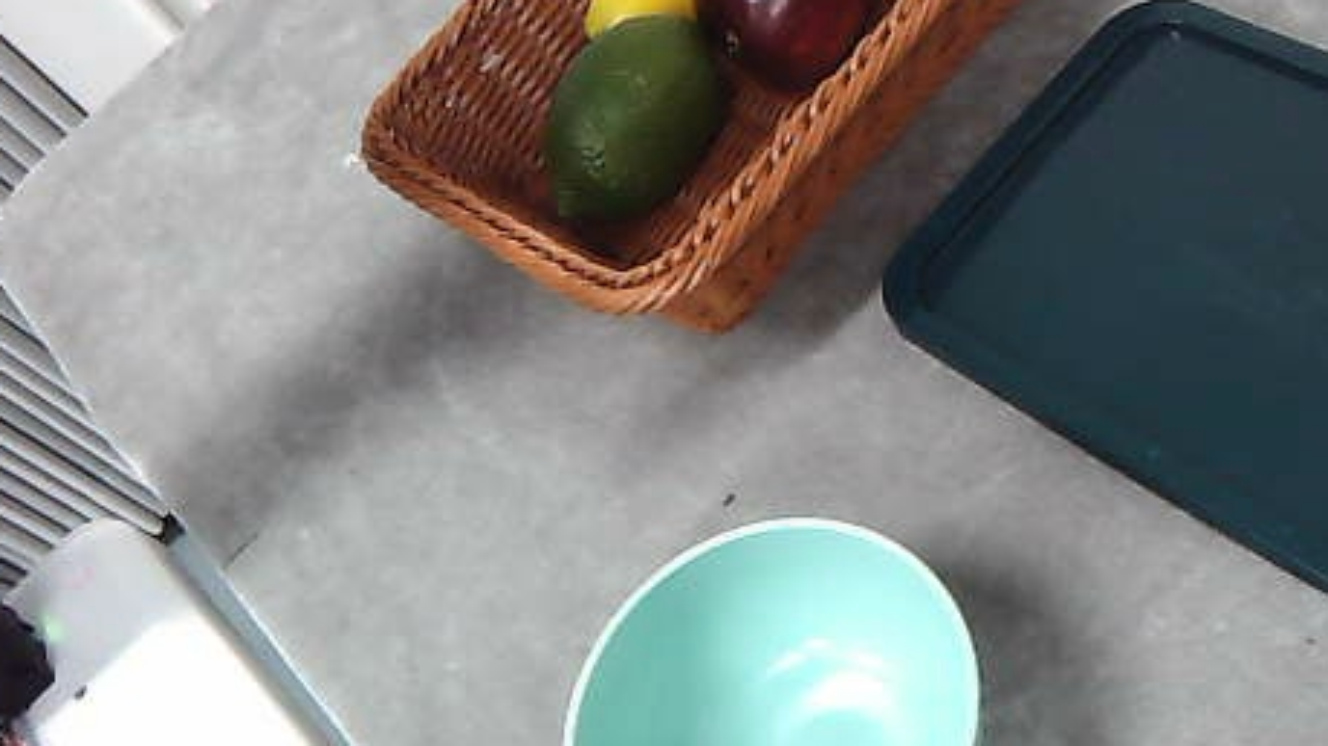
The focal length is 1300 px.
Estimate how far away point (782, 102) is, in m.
0.509
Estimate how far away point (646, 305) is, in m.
0.427
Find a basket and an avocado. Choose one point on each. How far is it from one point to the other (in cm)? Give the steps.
Basket: pixel (452, 131), depth ≈ 51.7 cm
Avocado: pixel (640, 102), depth ≈ 46.1 cm
Gap across the image ≈ 8.4 cm
Depth gap = 51.7 - 46.1 = 5.6 cm
Straight-line distance = √(gap across the image² + depth gap²) = √(8.4² + 5.6²) = 10.1 cm
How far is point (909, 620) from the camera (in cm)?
37.5
